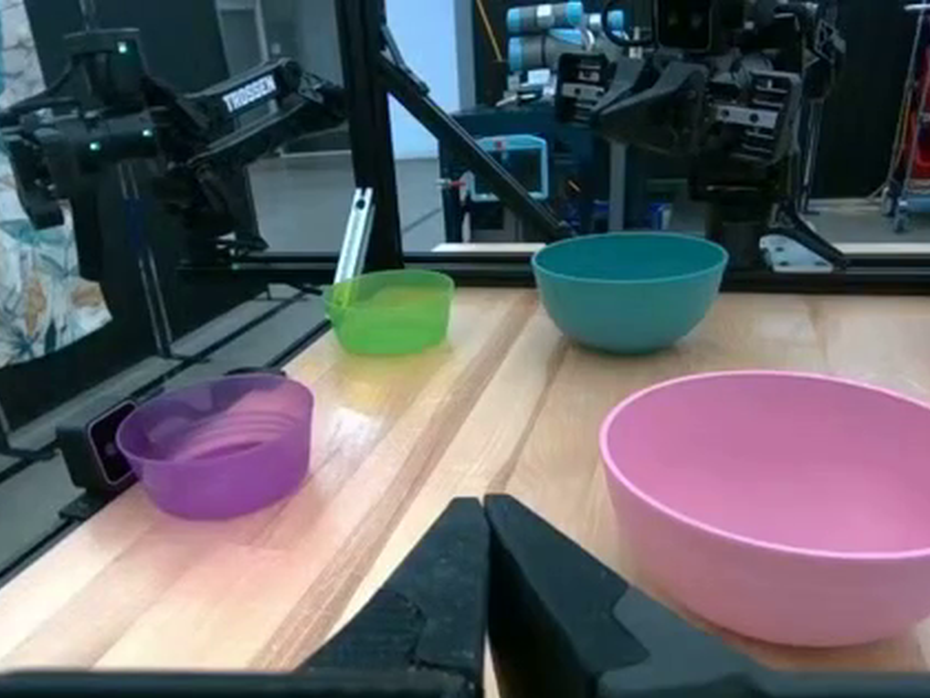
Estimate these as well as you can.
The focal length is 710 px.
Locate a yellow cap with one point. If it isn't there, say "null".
null
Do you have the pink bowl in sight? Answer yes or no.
yes
